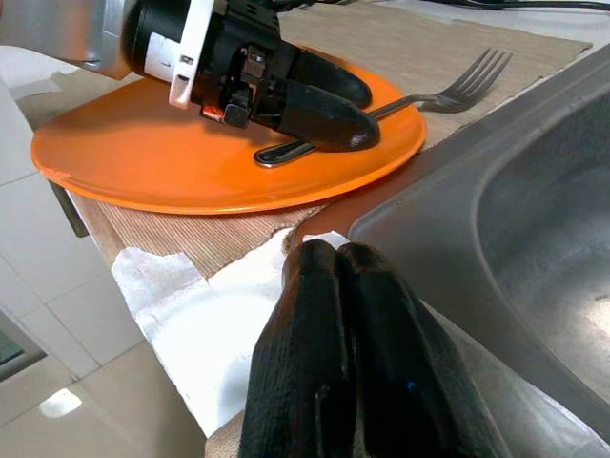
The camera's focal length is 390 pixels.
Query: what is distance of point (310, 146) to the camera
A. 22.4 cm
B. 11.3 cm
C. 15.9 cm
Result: A.
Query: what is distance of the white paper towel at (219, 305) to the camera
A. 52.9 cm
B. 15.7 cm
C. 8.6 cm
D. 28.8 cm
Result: B.
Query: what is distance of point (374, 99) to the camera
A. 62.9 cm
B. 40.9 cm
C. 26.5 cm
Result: C.
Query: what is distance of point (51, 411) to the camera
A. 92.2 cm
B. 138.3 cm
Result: A.
